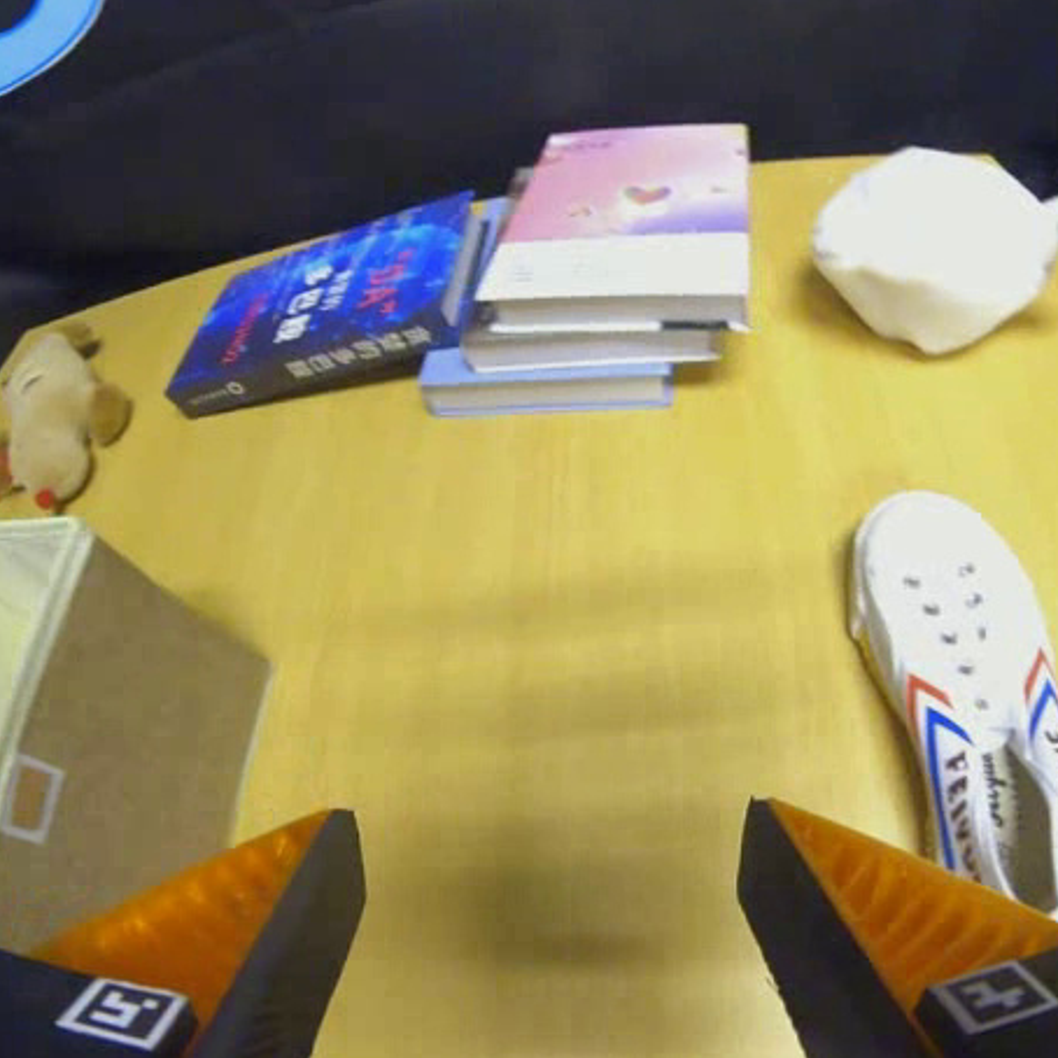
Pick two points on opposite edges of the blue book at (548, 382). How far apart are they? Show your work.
True size: about 16.0 cm
Endpoints: (422, 382), (669, 382)
Size in pixels = 669 - 422 = 247 px
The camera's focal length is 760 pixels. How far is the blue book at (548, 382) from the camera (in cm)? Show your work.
Depth = focal length * true size / size in pixels = 760 * 16.0 / 247 = 49.2 cm
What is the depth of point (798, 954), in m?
0.104
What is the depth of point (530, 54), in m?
0.609
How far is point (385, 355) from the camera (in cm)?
51.5
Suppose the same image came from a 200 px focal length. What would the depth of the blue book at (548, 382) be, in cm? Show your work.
Depth = focal length * true size / size in pixels = 200 * 16.0 / 247 = 13.0 cm
